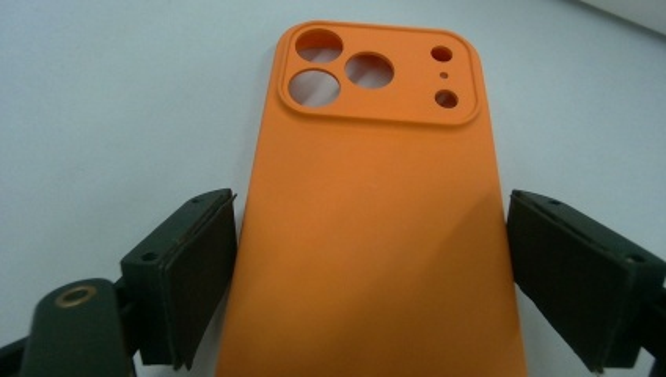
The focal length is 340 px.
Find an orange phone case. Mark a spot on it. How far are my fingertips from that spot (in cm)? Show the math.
Where the fingertips would meet: at (362, 211), depth ≈ 11.4 cm
Orange phone case: at (373, 294), depth ≈ 7.9 cm
Forward = object depth − fingertip depth = 7.9 − 11.4 = -3.5 cm
Right of the fingertips ≈ 0.0 cm
Down from the fingertips ≈ 1.7 cm
Total distance = √(forward² + right² + down²) = √((-3.5)² + 0.0² + 1.7²) = 3.9 cm
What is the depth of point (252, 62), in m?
0.134
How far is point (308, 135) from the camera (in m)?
0.096
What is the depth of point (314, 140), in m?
0.095
